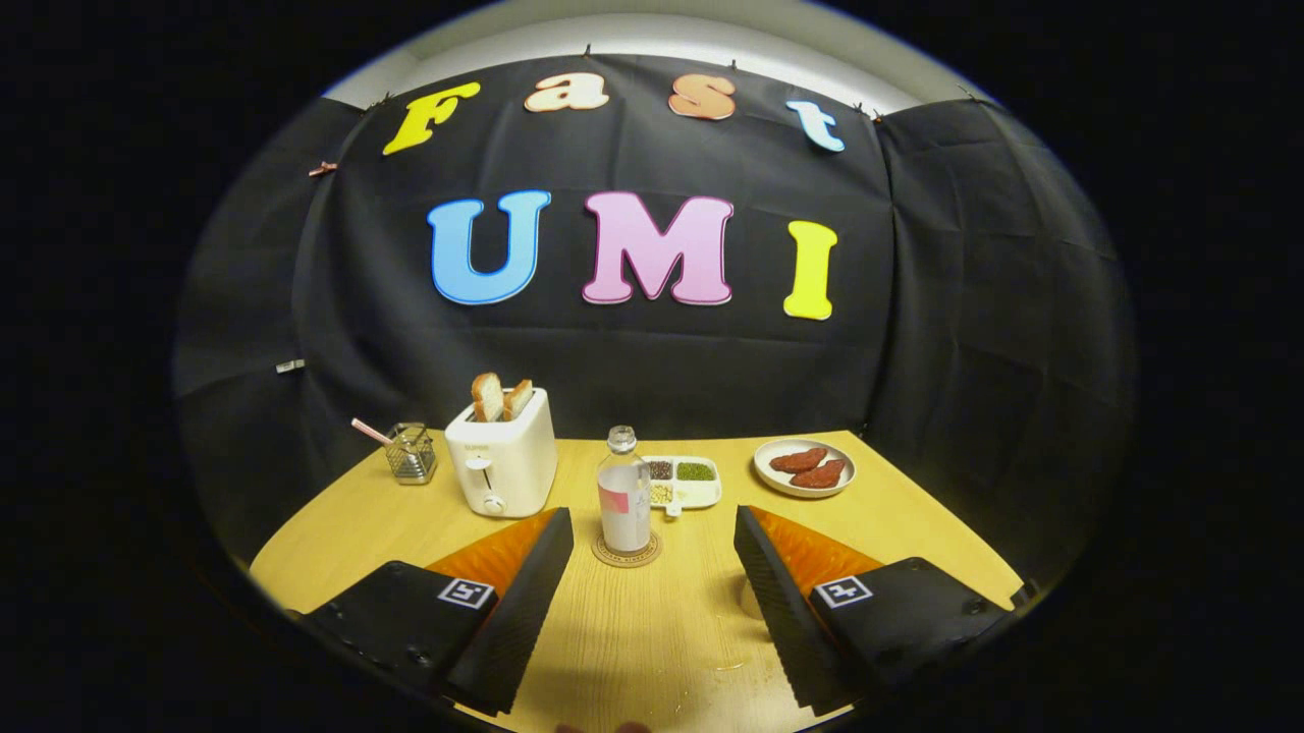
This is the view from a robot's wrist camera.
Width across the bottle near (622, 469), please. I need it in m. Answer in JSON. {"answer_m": 0.054}
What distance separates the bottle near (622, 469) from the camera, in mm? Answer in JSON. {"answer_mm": 327}
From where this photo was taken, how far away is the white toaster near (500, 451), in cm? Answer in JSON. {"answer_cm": 37.4}
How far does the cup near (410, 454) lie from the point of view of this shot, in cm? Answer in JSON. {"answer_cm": 44.4}
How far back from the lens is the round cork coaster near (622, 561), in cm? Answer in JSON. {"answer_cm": 34.9}
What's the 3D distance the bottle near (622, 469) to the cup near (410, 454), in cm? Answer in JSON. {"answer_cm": 41.4}
